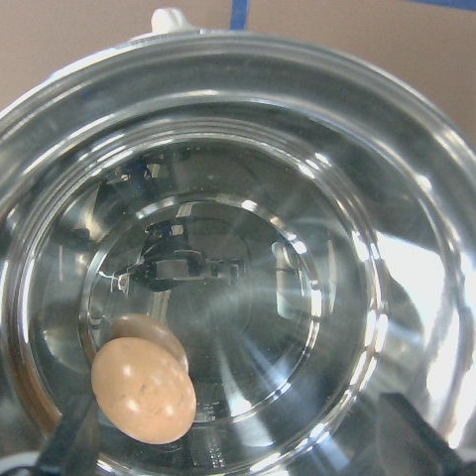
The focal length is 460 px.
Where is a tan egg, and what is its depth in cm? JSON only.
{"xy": [144, 391], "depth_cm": 23.7}
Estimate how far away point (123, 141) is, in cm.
20.6
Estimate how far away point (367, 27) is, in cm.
30.9
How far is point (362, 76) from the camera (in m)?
0.162
